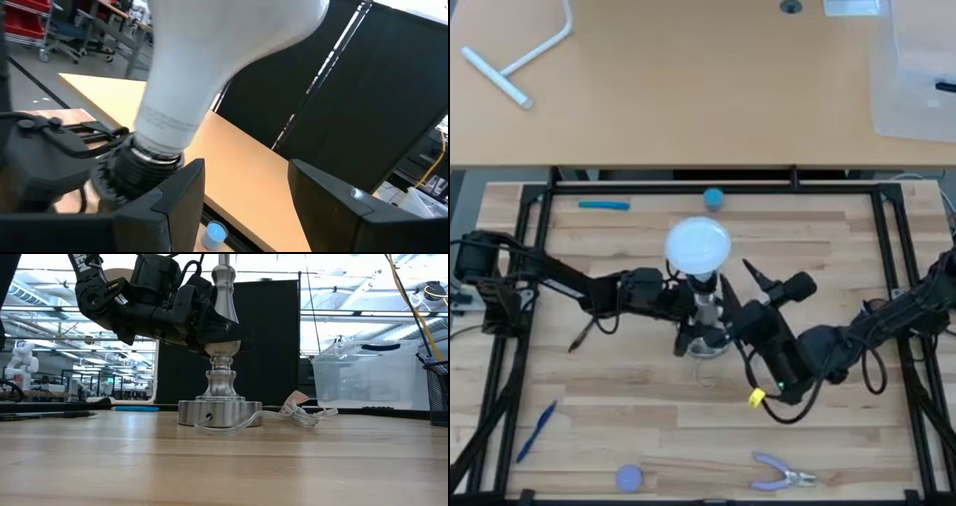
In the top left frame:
**Need to align with the black socket seen at (132, 172): what's my horizontal and vertical correction? Reply in plain English.**
Needs 5.5 cm left and 0.3 cm down to point at the black socket seen at (132, 172).

